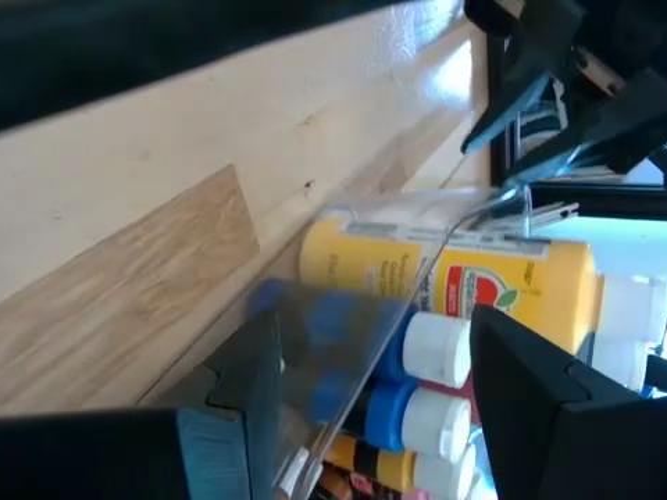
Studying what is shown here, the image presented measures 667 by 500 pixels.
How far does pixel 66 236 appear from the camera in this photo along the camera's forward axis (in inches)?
5.78

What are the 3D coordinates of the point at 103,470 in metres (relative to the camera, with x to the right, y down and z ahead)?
(-0.019, 0.019, 0.037)

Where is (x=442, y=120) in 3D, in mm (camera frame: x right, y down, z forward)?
(105, -126, 437)

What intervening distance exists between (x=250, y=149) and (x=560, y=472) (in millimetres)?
187

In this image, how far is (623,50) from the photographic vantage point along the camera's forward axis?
21.9 cm

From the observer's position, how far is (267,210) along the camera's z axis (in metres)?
0.231

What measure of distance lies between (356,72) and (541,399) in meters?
0.260

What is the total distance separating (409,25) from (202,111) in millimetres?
227

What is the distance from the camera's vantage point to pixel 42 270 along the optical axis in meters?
0.142

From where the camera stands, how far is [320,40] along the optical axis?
25.3 centimetres

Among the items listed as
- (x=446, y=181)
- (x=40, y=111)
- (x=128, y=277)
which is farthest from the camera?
(x=446, y=181)

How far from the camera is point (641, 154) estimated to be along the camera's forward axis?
0.219 m

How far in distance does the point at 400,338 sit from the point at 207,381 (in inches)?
5.70

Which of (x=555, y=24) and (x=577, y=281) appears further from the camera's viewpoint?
(x=555, y=24)

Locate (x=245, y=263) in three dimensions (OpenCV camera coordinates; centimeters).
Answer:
(-4.4, 0.7, 22.2)

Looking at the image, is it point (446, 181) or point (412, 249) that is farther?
point (446, 181)

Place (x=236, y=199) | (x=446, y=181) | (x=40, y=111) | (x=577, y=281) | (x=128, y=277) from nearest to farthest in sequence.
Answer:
(x=40, y=111) → (x=128, y=277) → (x=577, y=281) → (x=236, y=199) → (x=446, y=181)

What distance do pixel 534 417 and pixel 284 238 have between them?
18.8 cm

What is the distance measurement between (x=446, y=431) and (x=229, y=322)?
0.112m

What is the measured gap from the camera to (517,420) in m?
0.076

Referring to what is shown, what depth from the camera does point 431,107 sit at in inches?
16.05

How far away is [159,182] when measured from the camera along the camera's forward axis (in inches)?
6.88
